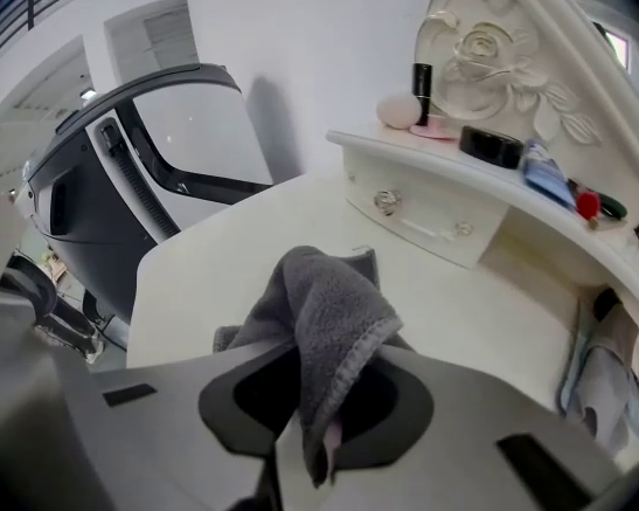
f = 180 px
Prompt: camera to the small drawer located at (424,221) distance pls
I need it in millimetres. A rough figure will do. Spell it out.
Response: One hundred thirty-nine millimetres.

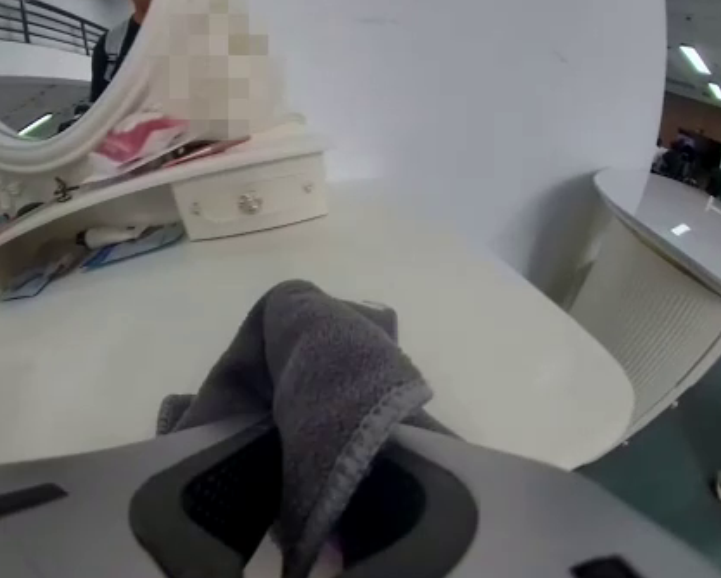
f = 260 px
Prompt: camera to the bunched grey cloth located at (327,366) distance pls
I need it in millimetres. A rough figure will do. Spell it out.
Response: Eighty-one millimetres.

